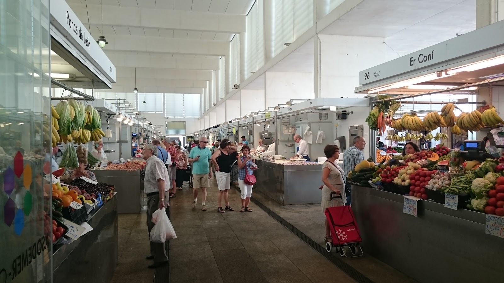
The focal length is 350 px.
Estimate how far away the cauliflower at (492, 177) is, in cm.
347.5
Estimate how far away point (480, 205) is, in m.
3.371
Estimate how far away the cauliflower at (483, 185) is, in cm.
345.1
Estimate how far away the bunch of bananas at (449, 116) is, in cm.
540.2
